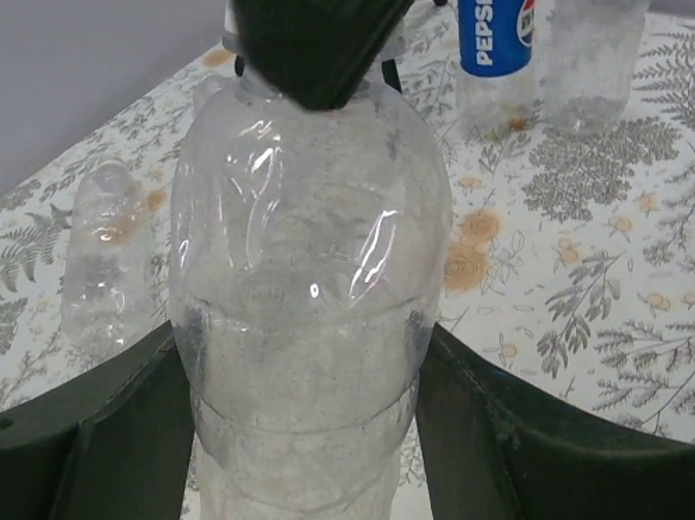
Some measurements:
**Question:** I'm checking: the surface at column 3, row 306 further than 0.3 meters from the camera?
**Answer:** Yes

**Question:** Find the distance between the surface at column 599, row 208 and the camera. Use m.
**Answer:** Estimated at 0.417 meters.

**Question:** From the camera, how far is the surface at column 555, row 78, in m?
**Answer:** The camera is 0.452 meters from the surface at column 555, row 78.

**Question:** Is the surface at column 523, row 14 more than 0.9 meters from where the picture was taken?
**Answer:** No

